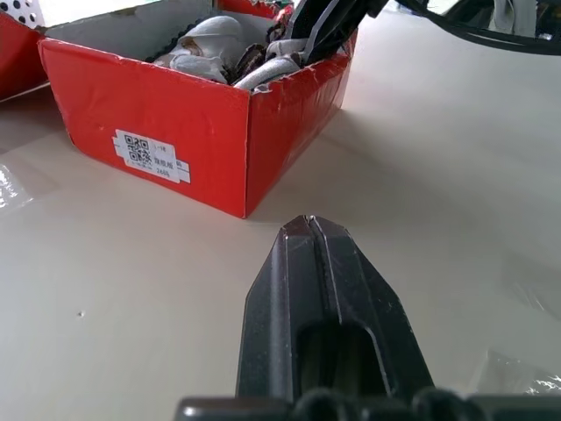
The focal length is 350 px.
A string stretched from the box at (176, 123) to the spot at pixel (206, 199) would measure 4.6 cm.
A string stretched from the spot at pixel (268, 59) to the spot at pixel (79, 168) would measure 14.1 cm.
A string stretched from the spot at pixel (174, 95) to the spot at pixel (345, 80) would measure 16.6 cm.
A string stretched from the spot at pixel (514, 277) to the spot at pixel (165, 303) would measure 18.0 cm.
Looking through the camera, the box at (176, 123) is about 17.4 cm away.
